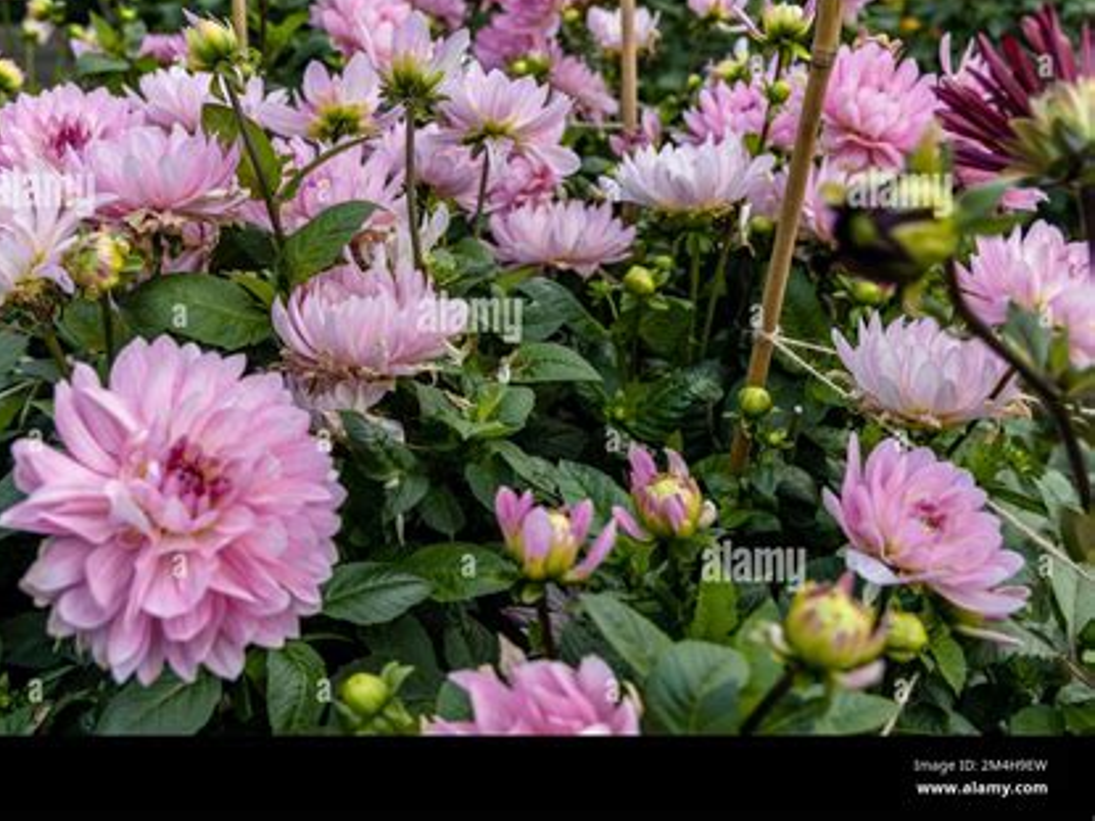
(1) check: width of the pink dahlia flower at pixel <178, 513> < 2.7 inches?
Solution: no
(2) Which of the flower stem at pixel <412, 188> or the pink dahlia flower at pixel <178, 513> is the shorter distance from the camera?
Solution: pink dahlia flower
